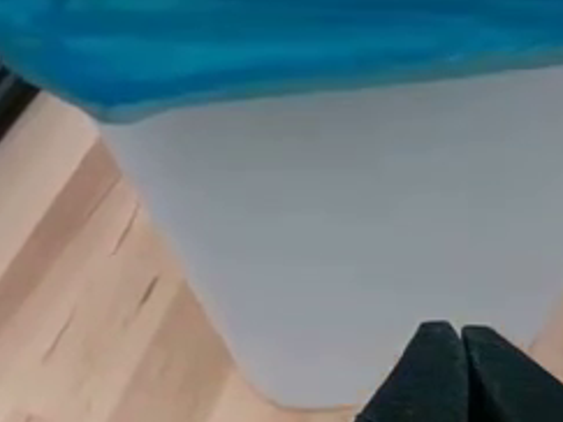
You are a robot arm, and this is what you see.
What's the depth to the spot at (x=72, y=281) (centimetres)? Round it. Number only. 39
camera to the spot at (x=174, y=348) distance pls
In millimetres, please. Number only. 365
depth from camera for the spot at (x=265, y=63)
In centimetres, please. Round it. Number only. 13
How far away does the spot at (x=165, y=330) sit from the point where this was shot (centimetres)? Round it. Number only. 37
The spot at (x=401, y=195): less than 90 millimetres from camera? no
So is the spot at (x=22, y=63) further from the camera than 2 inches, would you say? yes
